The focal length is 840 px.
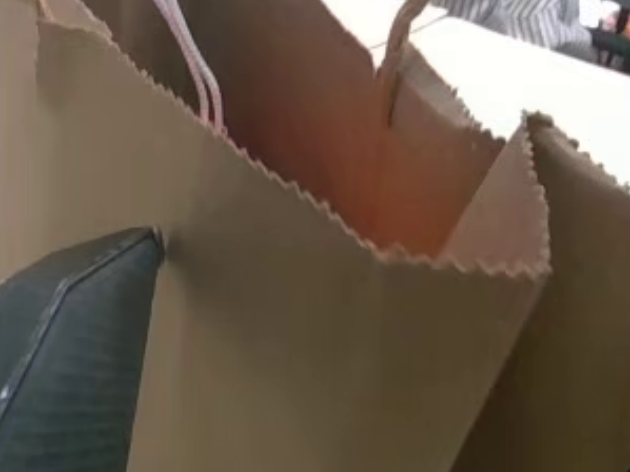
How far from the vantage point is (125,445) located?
0.09 meters

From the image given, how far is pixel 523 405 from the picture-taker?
3.72 inches

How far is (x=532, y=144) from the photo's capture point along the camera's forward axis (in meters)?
0.09

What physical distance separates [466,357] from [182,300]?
39 mm

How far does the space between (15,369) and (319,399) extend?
0.04 m

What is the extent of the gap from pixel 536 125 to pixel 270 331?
37 millimetres

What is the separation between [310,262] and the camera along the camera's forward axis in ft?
0.28

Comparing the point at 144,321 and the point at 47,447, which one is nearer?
the point at 47,447

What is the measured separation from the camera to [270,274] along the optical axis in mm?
92

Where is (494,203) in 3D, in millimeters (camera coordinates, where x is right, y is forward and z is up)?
(21, 95, 4)

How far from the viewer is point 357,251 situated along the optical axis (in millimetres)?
82

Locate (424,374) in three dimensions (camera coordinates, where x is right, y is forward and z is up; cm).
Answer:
(1.1, 8.4, -1.4)

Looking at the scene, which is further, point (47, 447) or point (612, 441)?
point (612, 441)

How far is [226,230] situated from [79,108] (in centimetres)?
3.6

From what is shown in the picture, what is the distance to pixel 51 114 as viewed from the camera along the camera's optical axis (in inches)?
4.92

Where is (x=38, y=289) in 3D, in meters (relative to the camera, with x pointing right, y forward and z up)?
(-0.024, 0.076, -0.005)

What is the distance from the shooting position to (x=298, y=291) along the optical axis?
8.9 cm

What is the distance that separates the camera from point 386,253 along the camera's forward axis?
0.08 meters

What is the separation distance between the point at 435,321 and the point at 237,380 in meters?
0.03

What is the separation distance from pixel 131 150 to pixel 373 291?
0.141 feet
